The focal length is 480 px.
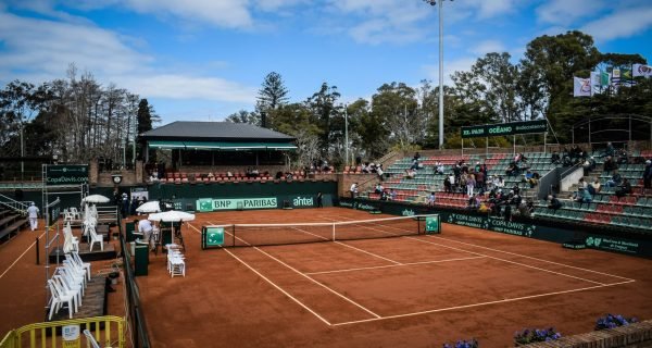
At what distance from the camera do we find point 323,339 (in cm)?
1043

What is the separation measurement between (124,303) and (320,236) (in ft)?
43.1

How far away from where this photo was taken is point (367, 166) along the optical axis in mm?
44250

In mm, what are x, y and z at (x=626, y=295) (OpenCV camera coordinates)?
(8668, 3496, 13922)

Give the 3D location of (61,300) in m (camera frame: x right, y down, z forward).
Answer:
(-6.03, 2.89, 11.00)

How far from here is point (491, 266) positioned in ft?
58.0

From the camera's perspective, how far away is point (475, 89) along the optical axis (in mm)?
69375

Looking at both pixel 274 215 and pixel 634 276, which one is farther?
pixel 274 215

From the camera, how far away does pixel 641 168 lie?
2633 centimetres

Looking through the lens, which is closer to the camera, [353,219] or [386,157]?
[353,219]

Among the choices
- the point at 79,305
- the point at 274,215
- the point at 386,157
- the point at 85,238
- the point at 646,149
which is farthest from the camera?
the point at 386,157

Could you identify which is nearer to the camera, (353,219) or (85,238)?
(85,238)

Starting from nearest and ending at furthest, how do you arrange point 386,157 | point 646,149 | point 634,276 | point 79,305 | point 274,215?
point 79,305, point 634,276, point 646,149, point 274,215, point 386,157

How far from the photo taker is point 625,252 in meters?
20.2

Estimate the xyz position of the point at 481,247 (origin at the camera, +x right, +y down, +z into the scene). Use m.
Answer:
(7.05, 3.32, 21.83)

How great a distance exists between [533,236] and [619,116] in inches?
351

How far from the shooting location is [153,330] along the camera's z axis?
11.0 meters

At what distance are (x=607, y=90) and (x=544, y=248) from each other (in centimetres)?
2731

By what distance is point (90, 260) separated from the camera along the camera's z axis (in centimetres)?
1869

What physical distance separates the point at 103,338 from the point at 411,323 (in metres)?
6.93

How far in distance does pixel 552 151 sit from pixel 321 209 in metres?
17.9

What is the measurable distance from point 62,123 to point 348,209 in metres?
41.0

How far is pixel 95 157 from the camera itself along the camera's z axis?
62.8 meters
